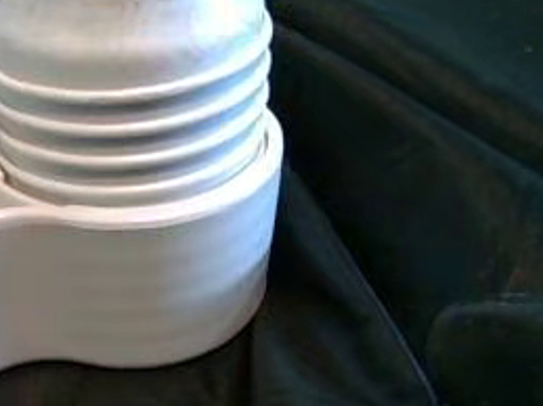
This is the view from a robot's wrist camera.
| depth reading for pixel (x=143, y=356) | 14.8 cm |
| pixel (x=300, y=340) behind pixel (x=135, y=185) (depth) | 2.1 cm |
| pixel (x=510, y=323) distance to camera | 9.0 cm |
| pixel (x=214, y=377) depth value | 15.0 cm |
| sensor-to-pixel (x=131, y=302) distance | 14.1 cm |
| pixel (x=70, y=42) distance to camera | 12.3 cm |
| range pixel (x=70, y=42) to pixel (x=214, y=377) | 6.4 cm |
